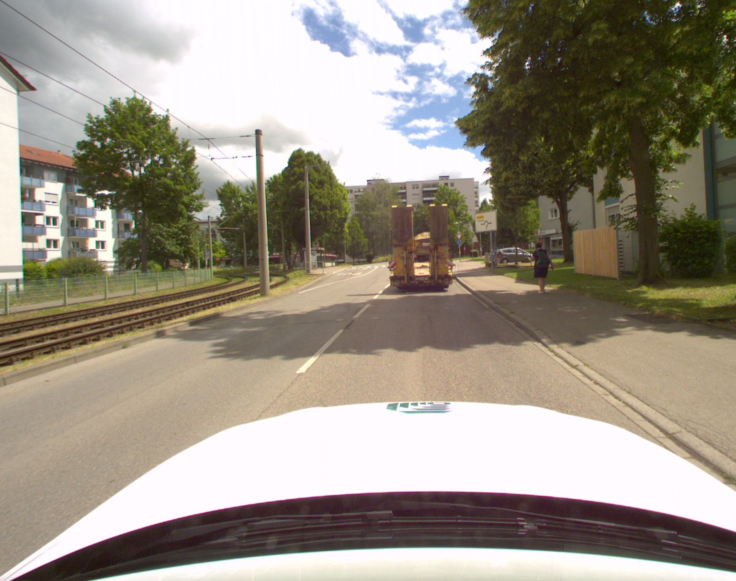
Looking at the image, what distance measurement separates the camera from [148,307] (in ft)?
55.2

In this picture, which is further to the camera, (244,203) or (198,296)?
(244,203)

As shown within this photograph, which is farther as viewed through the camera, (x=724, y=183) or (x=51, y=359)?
(x=724, y=183)

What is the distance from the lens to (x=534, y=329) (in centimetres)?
709

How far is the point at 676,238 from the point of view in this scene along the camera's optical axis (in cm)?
1188

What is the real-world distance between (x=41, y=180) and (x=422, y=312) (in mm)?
55689

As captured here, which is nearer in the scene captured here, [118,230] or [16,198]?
[16,198]

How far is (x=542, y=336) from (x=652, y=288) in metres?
6.01

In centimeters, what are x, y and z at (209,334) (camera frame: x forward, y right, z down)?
(877, -321, 86)

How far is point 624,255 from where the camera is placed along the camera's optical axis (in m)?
14.6

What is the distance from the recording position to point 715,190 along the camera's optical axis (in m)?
13.0

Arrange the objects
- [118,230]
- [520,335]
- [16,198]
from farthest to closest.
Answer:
1. [118,230]
2. [16,198]
3. [520,335]

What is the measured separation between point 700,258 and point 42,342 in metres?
17.9

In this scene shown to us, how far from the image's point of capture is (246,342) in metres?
7.67

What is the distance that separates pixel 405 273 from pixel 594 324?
8.89 meters

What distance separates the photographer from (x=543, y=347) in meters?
6.18

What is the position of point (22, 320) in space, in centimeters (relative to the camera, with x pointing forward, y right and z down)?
(1454, -1118, 87)

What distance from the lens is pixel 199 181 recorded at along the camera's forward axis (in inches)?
1444

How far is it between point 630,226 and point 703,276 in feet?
9.35

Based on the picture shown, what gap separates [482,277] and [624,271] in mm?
7620

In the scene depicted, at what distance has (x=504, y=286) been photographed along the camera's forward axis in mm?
15543

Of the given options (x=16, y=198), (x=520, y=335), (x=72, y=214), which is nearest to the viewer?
(x=520, y=335)

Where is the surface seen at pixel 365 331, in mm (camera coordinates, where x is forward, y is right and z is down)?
(8041, 2, 790)
